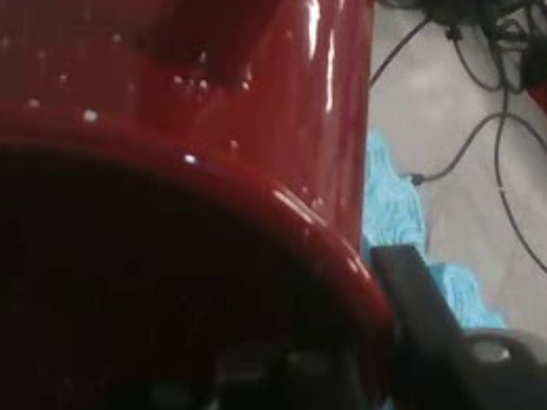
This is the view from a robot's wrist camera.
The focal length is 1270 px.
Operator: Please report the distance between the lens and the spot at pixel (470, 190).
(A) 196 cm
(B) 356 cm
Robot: A
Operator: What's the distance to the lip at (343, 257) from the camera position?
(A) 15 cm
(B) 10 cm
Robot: A
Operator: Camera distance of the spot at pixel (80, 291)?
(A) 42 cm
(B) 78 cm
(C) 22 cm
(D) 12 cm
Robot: C
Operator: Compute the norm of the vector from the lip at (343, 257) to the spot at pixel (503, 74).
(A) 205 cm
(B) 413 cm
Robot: A
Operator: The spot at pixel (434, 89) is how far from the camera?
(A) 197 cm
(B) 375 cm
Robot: A
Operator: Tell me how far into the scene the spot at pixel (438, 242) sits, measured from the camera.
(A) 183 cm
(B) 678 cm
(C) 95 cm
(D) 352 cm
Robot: A
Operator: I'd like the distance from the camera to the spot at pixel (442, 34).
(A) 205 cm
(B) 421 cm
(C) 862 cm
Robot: A
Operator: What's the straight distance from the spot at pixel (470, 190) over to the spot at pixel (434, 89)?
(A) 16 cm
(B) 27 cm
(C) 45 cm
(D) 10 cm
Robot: A
